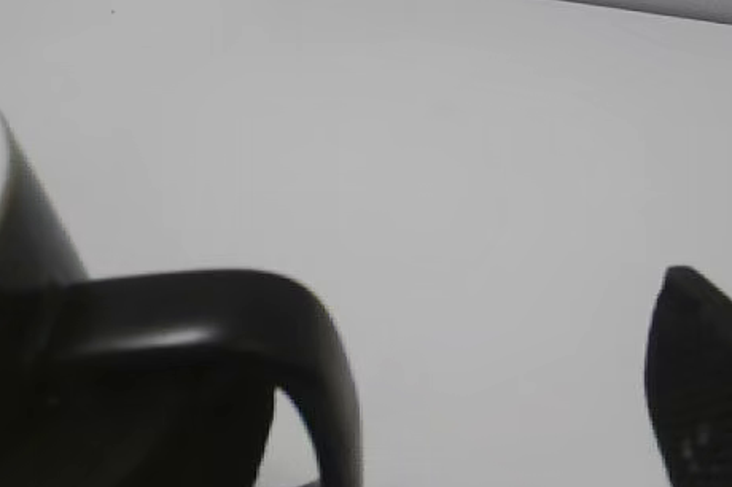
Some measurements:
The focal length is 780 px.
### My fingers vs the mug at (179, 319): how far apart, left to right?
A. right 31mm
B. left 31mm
B. left 31mm

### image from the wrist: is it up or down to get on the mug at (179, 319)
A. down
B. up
B. up

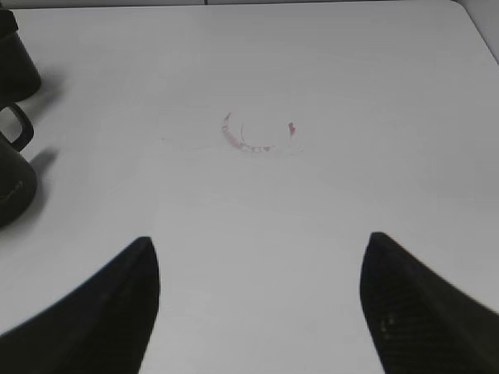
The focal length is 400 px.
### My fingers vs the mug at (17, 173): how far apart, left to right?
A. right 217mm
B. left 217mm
B. left 217mm

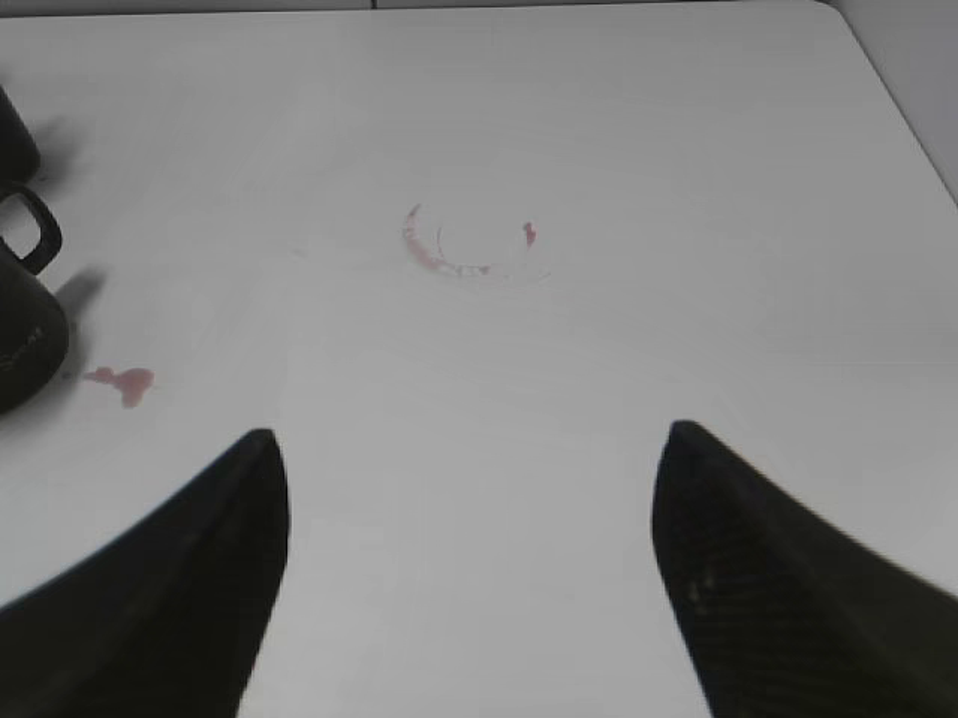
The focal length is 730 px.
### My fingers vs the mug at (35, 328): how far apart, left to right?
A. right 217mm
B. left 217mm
B. left 217mm

